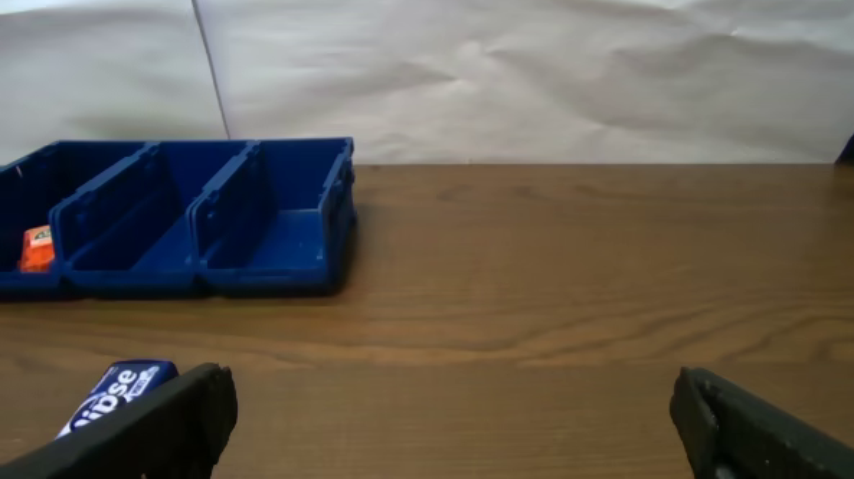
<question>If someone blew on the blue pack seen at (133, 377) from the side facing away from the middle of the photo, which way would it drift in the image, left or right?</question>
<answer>right</answer>
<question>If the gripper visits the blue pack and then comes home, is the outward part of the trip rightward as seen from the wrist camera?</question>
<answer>no</answer>
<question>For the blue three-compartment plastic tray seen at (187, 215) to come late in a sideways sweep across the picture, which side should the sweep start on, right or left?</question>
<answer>right</answer>
